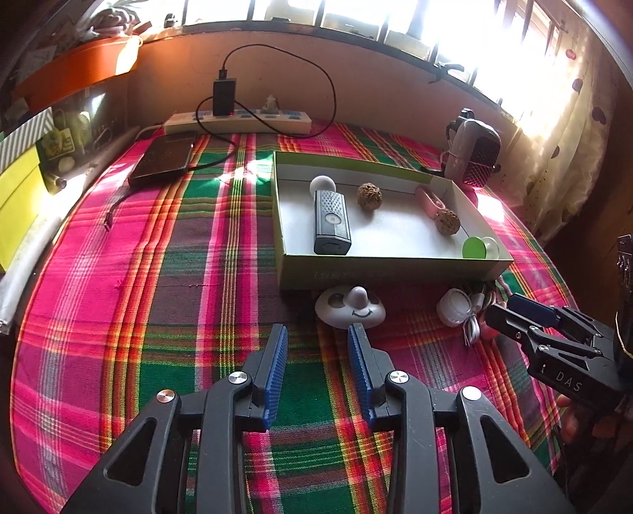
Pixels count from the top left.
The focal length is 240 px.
How far is the spot at pixel (379, 431) from me, looking through this camera? Give it in m.

Around 0.066 metres

From where the camera stands, is the spot at pixel (447, 237) or the spot at pixel (470, 173) closer?

The spot at pixel (447, 237)

Is it the spot at pixel (210, 182) or the spot at pixel (299, 376) that's closer to the camera?

The spot at pixel (299, 376)

Where along the depth axis is the spot at pixel (190, 361), counting from the camera? Give it in m.

Around 0.120 metres

please estimate depth for the spot at pixel (414, 326)
Give it in m.

Around 0.166 metres

Compute the norm of the vector from the spot at pixel (470, 173) to the spot at pixel (447, 237). Give it in m.

Around 0.185 metres

